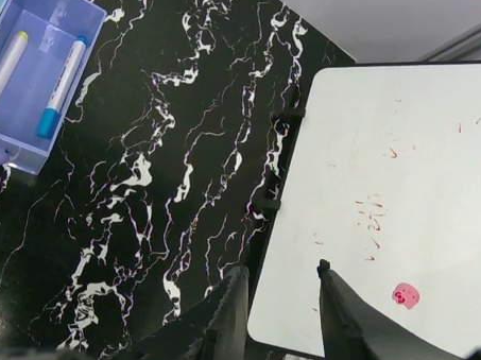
### What's the horizontal offset of the purple bin at pixel column 1, row 147 from the tool tip in this view? A rough figure will do. Answer in a sentence.
The horizontal offset in the image from the tool tip to the purple bin at pixel column 1, row 147 is 25 centimetres to the left.

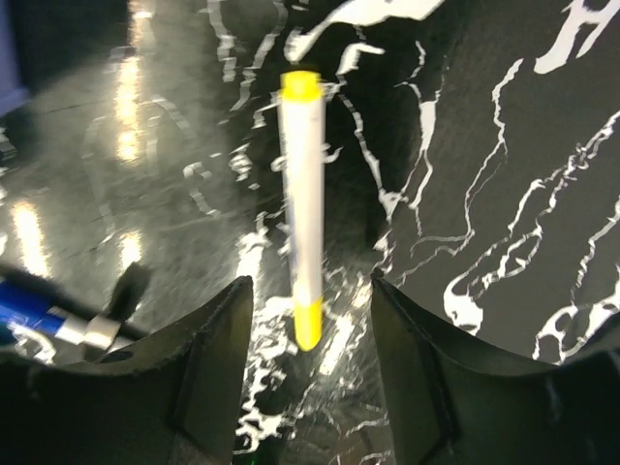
### What's the horizontal offset of the blue pen at pixel column 39, row 312 from the tool tip in this view? A rough figure will do. Answer in a sentence.
The horizontal offset in the image from the tool tip to the blue pen at pixel column 39, row 312 is 13 centimetres to the left.

